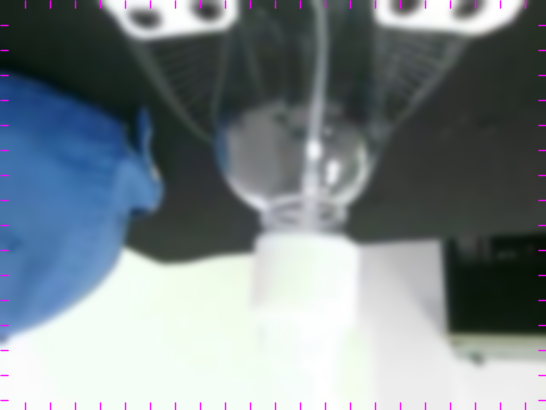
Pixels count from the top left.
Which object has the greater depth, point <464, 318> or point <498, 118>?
Point <464, 318>.
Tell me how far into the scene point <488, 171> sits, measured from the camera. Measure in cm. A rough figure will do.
Approx. 24 cm.
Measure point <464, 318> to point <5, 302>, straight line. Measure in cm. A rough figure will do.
Approx. 180 cm.
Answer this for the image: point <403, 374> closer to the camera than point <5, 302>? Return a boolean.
False
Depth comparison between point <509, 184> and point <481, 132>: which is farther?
Point <509, 184>.
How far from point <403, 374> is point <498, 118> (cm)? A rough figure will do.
Approx. 168 cm.
